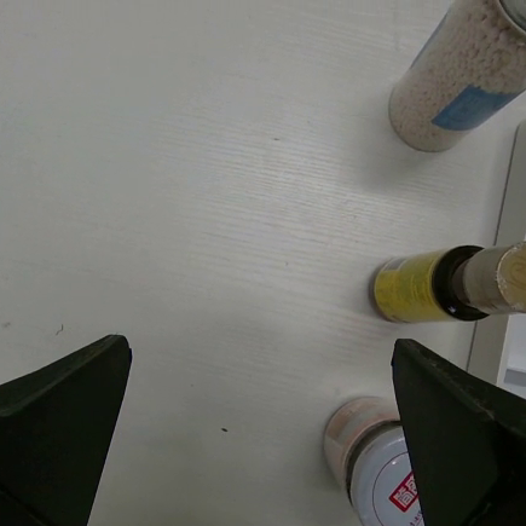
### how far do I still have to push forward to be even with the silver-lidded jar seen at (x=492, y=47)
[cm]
14

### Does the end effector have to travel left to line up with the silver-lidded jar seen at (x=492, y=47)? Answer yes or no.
No

